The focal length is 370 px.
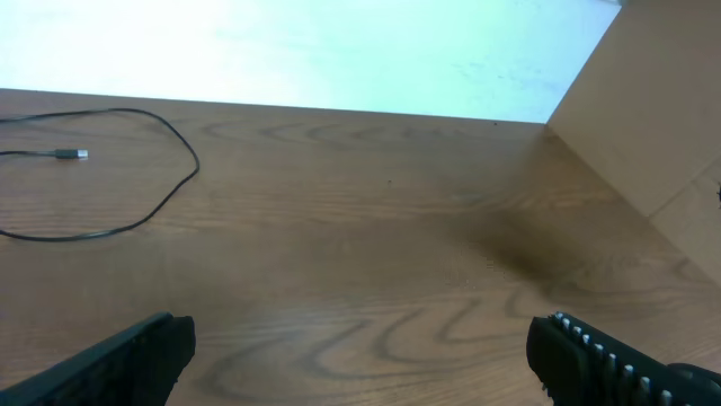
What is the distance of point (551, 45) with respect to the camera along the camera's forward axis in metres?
0.943

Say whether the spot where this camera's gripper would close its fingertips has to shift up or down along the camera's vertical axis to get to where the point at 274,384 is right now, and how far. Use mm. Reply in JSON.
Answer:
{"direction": "down", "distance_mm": 170}

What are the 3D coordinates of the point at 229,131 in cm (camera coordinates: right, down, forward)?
(-26.0, -14.1, 70.9)

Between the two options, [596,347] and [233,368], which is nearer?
[596,347]

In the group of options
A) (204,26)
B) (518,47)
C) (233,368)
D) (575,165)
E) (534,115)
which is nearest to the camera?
(233,368)

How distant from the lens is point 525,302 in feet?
1.976

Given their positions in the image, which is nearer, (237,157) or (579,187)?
(237,157)

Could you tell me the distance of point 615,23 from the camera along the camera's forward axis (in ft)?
3.105

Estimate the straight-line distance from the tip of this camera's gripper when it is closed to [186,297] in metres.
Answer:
0.431

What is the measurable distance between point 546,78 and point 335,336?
0.936 meters

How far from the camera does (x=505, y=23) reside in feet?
2.798

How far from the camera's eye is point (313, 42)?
0.741 metres

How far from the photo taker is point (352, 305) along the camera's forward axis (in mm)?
512

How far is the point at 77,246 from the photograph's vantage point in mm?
464

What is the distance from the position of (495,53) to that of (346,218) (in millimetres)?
601

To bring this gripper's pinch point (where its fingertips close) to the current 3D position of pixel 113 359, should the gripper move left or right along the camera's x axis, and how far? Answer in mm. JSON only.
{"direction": "left", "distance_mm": 47}

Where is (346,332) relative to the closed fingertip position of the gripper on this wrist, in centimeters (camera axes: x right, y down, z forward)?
(-2.1, 13.5, 38.7)

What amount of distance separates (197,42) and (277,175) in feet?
0.961

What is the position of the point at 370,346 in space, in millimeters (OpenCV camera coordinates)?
(9, 186, 476)

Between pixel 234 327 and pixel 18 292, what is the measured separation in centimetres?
23.9

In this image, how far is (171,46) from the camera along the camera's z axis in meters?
0.665

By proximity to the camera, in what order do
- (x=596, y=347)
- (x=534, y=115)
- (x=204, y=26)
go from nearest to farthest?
(x=596, y=347)
(x=204, y=26)
(x=534, y=115)

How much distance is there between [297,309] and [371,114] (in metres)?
0.560

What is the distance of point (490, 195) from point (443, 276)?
281 mm

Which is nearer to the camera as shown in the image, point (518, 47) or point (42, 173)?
point (42, 173)

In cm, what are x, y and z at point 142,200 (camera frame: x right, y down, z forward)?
(-32.9, -0.6, 54.2)

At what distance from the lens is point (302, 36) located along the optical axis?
72.8cm
